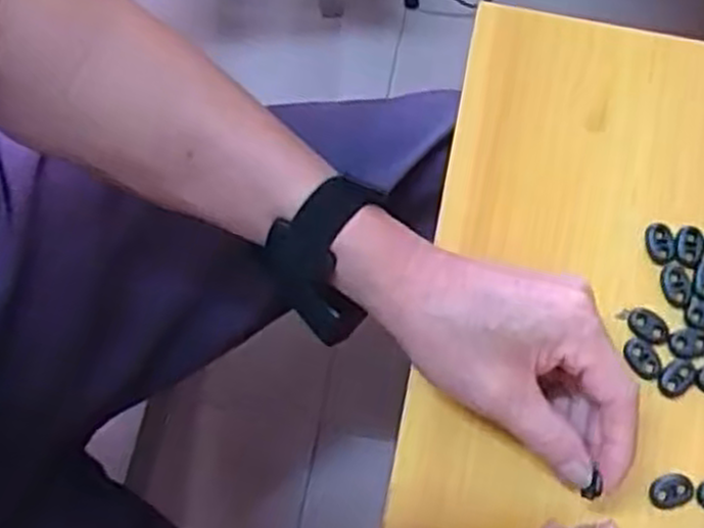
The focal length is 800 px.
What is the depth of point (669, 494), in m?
0.403
